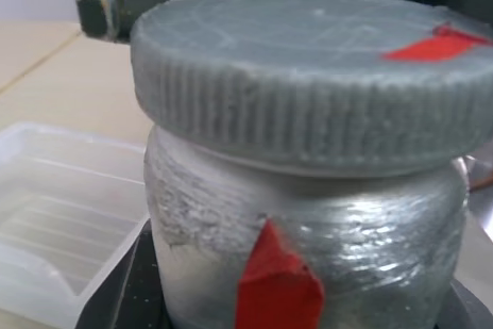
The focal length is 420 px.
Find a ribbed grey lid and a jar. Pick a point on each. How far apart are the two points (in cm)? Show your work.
Ribbed grey lid: pixel (272, 77), depth ≈ 4.7 cm
Jar: pixel (284, 109), depth ≈ 4.7 cm
Offset across the image ≈ 0.4 cm
Depth offset = 4.7 - 4.7 = 0.0 cm
Total distance = sqrt(offset across the image^2 + depth offset^2) = sqrt(0.4^2 + 0.0^2) = 0.4 cm
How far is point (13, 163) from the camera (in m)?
0.226
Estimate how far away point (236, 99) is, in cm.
4.8
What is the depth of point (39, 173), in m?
0.235
